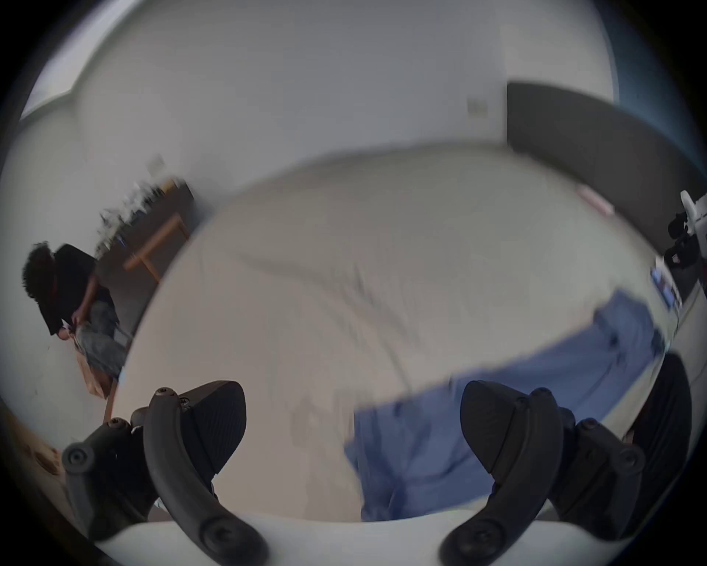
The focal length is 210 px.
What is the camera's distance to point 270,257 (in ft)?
1.722

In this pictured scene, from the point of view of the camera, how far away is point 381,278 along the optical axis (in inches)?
15.64

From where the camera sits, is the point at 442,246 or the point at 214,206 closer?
the point at 442,246

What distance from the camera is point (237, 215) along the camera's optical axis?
81.8cm

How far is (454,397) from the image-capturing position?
0.230 metres

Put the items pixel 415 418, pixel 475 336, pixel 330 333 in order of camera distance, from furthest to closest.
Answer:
pixel 330 333 → pixel 475 336 → pixel 415 418

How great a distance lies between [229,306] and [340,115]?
1143 mm

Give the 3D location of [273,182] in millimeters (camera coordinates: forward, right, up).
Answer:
(1019, -446, 565)

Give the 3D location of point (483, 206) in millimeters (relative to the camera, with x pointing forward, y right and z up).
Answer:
(503, 375, 225)

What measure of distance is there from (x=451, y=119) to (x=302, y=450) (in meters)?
1.613

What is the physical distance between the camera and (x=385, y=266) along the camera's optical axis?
1.363ft

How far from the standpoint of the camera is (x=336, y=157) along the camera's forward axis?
107.1cm

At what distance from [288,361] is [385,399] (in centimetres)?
16.4

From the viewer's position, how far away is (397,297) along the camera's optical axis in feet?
1.182

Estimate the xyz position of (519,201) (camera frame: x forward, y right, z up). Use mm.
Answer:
(496, 525, 263)

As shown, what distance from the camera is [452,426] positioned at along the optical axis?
0.204 meters

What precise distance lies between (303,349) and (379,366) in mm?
128

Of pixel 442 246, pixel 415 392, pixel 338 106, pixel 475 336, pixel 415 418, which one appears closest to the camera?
pixel 415 418

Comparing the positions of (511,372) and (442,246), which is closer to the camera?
(511,372)

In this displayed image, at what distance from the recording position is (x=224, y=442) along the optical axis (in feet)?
0.184

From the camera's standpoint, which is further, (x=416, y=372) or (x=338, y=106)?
(x=338, y=106)

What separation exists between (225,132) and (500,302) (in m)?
1.488

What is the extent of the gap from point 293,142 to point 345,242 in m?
0.950
